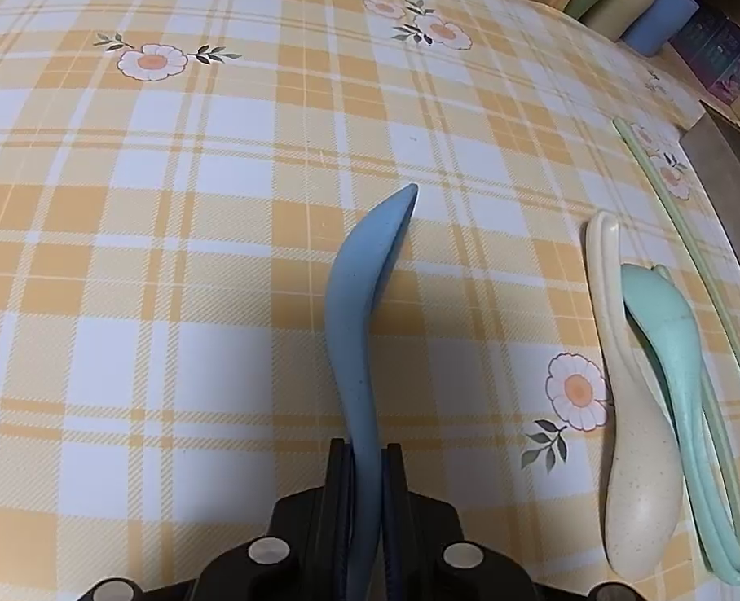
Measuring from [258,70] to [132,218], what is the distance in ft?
0.319

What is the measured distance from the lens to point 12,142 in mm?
143

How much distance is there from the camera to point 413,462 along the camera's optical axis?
13.4cm

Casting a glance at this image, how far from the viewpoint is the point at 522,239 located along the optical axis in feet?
0.641

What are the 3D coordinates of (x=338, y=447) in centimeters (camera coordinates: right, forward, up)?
(-0.7, 11.4, -3.4)

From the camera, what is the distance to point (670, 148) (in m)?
0.315

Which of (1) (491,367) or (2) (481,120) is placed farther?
(2) (481,120)

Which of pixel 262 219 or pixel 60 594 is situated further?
pixel 262 219

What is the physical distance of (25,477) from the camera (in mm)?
97

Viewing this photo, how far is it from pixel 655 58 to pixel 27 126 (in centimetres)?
67.6

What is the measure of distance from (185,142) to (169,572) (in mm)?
141

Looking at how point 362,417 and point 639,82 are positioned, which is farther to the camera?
point 639,82

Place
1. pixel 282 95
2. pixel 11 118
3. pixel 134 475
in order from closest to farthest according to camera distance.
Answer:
pixel 134 475 → pixel 11 118 → pixel 282 95

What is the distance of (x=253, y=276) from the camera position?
0.148 meters

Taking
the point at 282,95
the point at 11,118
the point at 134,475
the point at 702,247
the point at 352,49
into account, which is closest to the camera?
the point at 134,475

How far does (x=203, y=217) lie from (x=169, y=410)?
6.4 centimetres

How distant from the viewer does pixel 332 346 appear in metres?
0.137

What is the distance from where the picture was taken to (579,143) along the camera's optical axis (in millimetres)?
257

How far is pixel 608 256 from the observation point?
0.200m

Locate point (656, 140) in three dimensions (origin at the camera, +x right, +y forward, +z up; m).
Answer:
(0.208, 0.310, 0.119)

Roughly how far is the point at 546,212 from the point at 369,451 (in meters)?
0.143

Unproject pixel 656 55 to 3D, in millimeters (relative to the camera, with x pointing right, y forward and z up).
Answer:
(381, 532, 332)

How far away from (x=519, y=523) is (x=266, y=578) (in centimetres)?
9.0
